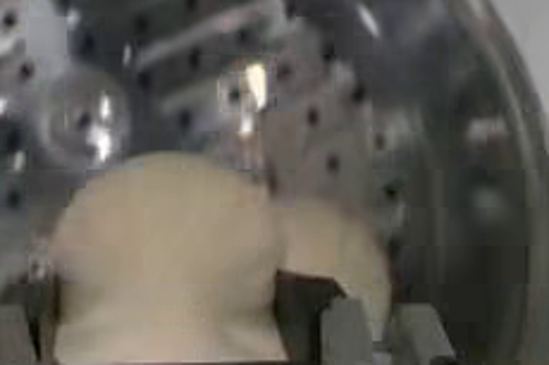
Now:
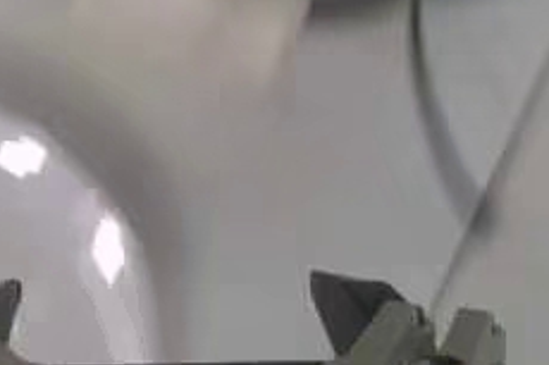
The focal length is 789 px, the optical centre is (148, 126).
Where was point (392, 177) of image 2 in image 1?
out of view
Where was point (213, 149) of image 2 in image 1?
out of view
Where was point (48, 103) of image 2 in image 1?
out of view
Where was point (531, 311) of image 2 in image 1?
out of view
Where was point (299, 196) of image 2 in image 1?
out of view
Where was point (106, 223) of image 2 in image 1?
out of view
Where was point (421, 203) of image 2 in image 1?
out of view
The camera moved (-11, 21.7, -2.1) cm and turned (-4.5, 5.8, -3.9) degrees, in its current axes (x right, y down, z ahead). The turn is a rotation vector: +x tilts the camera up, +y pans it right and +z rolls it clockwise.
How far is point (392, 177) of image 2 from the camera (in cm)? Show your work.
Same point in image 1: out of view, so can't triangulate
Depth: about 53.6 cm
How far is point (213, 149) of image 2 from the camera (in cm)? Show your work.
Same point in image 1: out of view, so can't triangulate
Depth: about 50.1 cm
